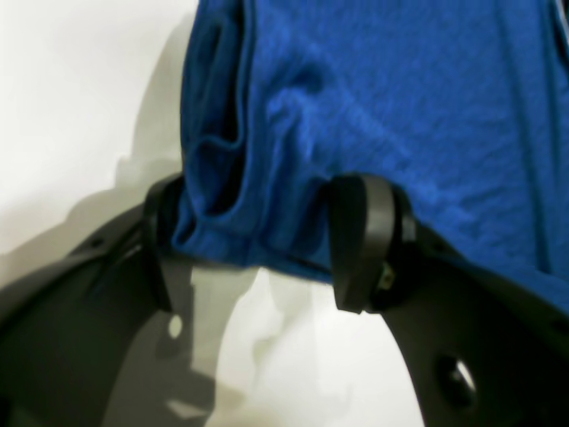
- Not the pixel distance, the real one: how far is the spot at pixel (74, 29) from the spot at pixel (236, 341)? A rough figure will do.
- 12cm.
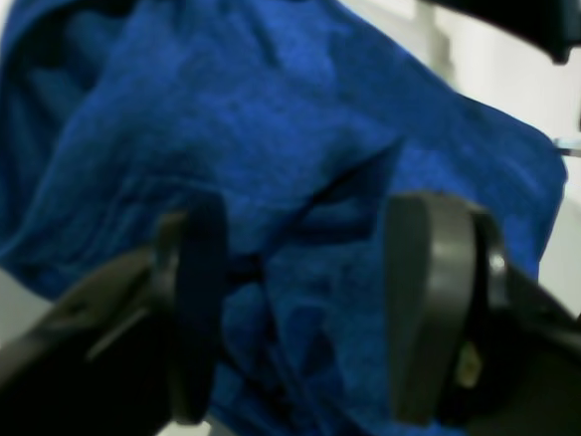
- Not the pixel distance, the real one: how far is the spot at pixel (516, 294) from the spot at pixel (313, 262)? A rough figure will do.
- 7cm.
